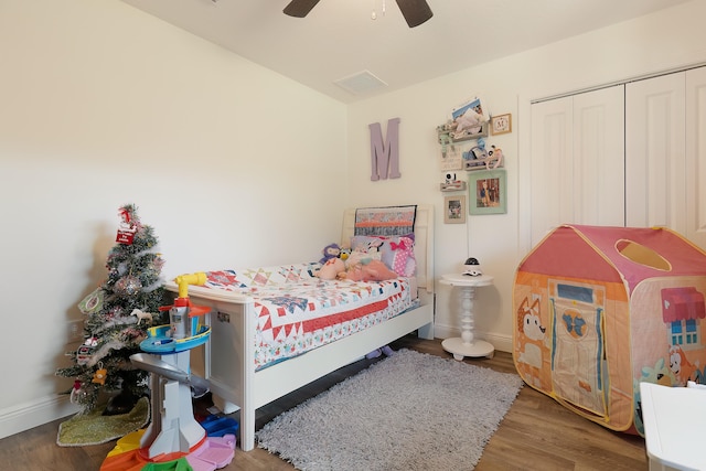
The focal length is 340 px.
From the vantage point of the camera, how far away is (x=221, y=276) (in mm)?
2475

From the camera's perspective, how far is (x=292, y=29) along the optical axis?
8.11ft

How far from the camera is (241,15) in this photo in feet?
7.61

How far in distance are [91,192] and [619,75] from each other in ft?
12.0

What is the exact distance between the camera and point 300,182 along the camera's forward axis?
3.42 meters

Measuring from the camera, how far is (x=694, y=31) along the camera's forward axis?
219 cm

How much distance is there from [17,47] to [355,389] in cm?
273

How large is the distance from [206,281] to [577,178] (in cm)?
284

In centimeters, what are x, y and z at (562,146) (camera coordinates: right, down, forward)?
(166, -71, 266)

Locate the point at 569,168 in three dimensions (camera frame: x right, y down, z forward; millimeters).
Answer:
(1701, -528, 2629)

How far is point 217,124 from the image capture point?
2.70 meters

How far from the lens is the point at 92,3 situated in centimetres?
204

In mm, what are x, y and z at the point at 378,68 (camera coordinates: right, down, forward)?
(239, -1534, 3086)

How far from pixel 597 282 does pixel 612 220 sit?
0.96m

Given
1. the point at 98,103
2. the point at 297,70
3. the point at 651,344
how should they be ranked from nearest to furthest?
the point at 651,344 < the point at 98,103 < the point at 297,70

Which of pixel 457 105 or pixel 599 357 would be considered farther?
pixel 457 105

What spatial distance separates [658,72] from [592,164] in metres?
0.69

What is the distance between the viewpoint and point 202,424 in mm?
1754

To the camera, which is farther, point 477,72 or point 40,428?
point 477,72

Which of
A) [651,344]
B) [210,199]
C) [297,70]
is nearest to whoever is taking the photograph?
[651,344]

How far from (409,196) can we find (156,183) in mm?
2269

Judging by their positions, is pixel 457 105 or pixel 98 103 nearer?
pixel 98 103

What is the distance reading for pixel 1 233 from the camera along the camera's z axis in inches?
69.3
